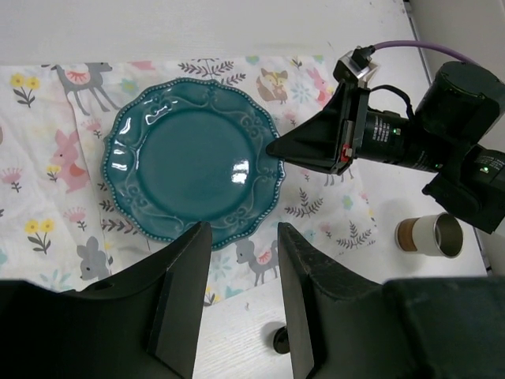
Straight-line range from the fingertips to the cloth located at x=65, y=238: 29.4 centimetres.
Along the gripper's pointing direction, the plate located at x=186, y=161 lies ahead of the fingertips by 17.0 centimetres.
Relative to the end effector, the plate falls on the left.
